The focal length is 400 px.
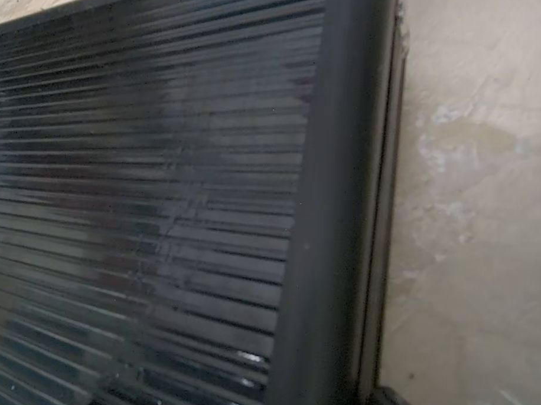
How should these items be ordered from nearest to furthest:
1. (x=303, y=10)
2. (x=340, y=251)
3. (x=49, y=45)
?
1. (x=340, y=251)
2. (x=303, y=10)
3. (x=49, y=45)

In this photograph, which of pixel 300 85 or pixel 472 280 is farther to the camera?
pixel 472 280

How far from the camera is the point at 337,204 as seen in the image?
0.338 feet

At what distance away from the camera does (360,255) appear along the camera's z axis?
0.10m

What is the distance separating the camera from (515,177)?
0.491 feet

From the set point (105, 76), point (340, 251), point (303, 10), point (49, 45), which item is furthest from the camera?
point (49, 45)

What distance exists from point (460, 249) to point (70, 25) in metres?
0.18

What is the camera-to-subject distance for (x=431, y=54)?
0.564 ft

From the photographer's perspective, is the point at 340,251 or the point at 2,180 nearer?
the point at 340,251

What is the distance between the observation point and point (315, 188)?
106 millimetres

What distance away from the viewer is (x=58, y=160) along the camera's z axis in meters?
0.14

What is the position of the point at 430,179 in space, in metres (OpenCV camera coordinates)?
(0.053, -0.008, 0.158)

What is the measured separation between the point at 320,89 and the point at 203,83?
0.127 feet

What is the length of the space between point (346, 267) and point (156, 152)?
6.8cm

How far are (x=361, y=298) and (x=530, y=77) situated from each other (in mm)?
105

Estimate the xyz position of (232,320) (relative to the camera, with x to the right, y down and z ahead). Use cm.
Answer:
(-1.0, 2.8, 10.2)

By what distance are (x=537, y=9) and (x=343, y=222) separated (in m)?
0.12

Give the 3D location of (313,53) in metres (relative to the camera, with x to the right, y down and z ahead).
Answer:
(0.011, -0.040, 0.119)

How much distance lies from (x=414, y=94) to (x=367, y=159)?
0.241ft

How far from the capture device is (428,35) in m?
0.17

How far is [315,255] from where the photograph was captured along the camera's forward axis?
0.328ft

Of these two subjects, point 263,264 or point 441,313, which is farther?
point 441,313

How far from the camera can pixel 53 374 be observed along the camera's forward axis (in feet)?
0.37
